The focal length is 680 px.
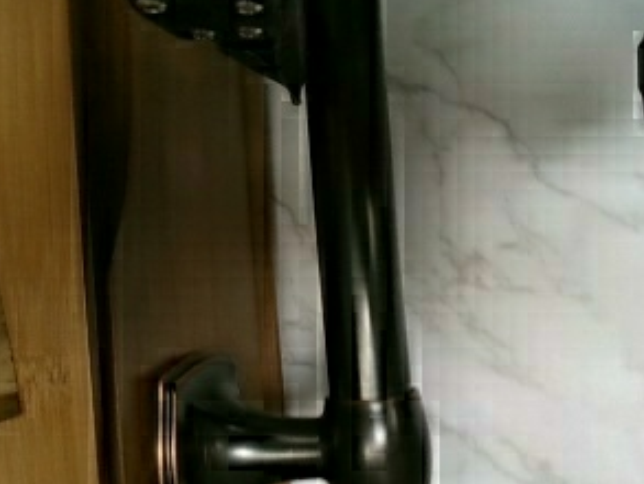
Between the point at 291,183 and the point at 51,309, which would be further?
the point at 291,183

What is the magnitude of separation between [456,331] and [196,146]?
114 mm

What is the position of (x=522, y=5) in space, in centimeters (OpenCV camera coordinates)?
(7.1, -8.4, 24.1)

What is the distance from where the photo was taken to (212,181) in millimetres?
212

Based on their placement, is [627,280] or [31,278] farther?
[627,280]

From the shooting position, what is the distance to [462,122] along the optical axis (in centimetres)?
24.6

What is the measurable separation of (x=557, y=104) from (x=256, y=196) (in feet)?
0.368

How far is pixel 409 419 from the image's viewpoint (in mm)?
169

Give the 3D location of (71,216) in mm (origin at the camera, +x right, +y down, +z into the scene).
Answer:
(-51, -5, 138)

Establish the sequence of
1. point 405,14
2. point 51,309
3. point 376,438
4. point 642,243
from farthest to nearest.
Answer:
point 405,14, point 642,243, point 376,438, point 51,309

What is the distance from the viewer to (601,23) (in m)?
0.234

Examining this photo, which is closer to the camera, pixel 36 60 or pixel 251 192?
pixel 36 60

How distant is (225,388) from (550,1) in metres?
0.172

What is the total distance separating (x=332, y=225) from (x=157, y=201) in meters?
0.046

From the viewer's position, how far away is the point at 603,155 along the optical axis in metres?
0.233

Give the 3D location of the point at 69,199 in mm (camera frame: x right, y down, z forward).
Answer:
(-51, -9, 138)

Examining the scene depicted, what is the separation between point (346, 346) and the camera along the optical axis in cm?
17.1

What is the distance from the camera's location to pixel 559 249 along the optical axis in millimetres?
237

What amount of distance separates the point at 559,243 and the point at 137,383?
0.500 feet

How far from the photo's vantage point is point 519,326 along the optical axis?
240mm

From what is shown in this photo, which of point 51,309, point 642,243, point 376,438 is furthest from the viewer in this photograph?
point 642,243

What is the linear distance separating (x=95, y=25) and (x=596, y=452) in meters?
0.205

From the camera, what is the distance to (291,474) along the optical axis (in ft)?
0.562
